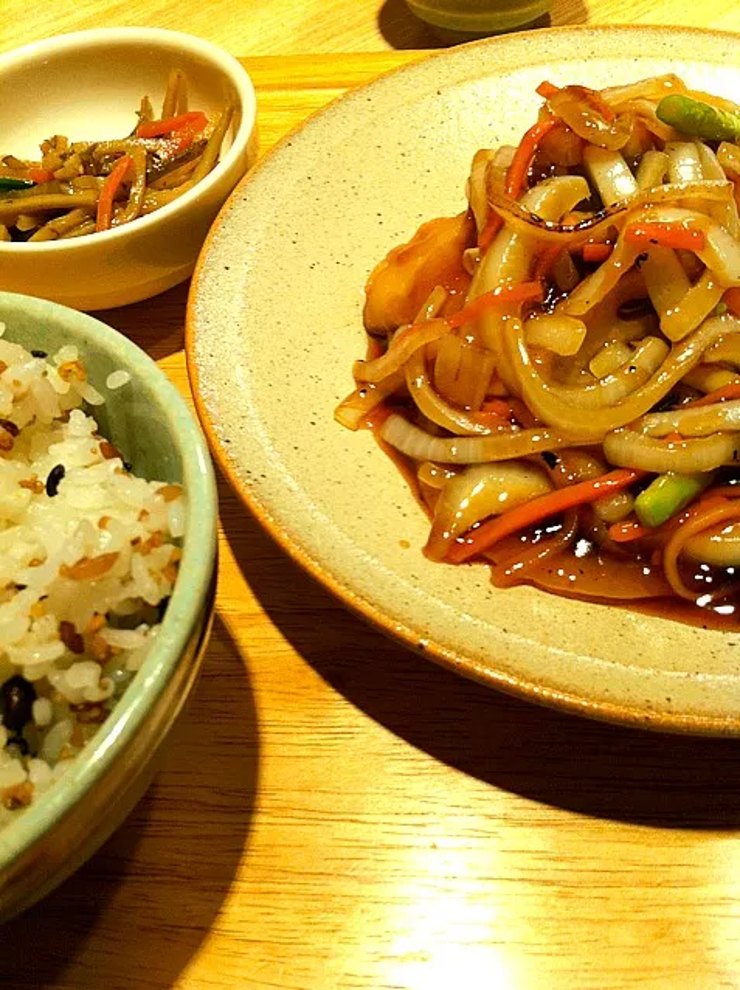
**Looking at the picture, what's the actual width of the chopped vegetable garnish located at column 540, row 511? Tell me briefly.**
About 0.6 centimetres, judging by the image.

**What's your best estimate of how long the sliced onion located at column 601, row 218 is? Tell me briefly.**
Maybe 5.6 centimetres.

**In three-dimensional space, how far apart are the green pepper piece located at column 669, row 497 and the sliced onion located at column 601, row 218? Answer in a sentence.**
I'd say 7.2 centimetres.

**Planning a pinch grasp on the green pepper piece located at column 669, row 497: how wide is it? Tell me briefly.**
1.0 centimetres wide.

**real length of the chopped vegetable garnish located at column 540, row 511? Answer in a sentence.**
It's 5.4 centimetres long.

**How far from the camera would you say the green pepper piece located at column 669, row 497 is? Tell me briefly.**
Roughly 36.3 centimetres from the viewpoint.

**i need the depth for the sliced onion located at column 601, row 218
Tell me briefly.**
Maybe 36.4 centimetres.

